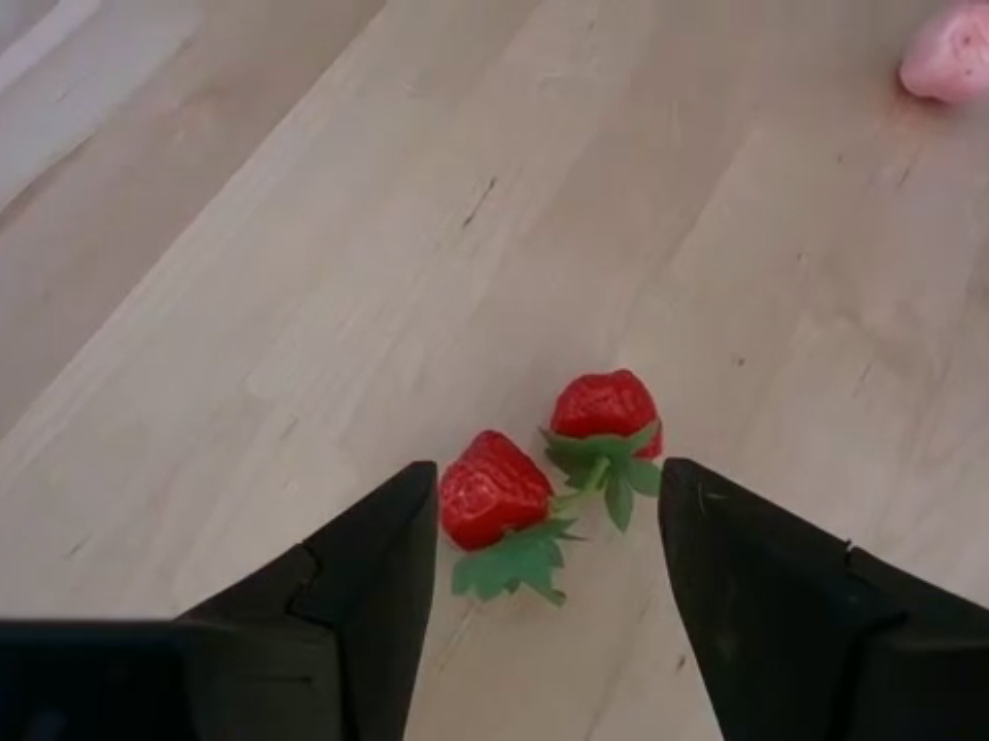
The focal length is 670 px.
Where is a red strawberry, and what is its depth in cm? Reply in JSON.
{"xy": [495, 490], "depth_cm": 17.2}
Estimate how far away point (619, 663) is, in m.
0.187
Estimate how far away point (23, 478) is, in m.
0.185
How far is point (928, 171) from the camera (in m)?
0.247
